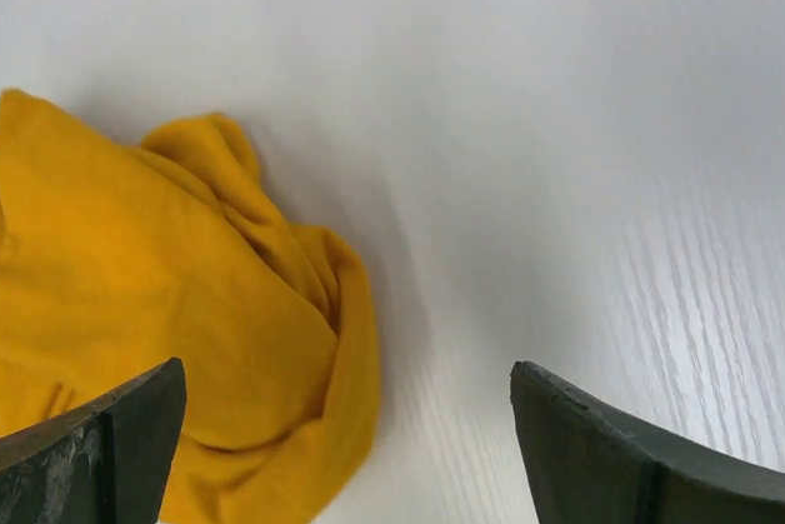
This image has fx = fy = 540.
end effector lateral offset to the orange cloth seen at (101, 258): 10 centimeters to the left
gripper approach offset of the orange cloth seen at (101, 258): 8 centimeters
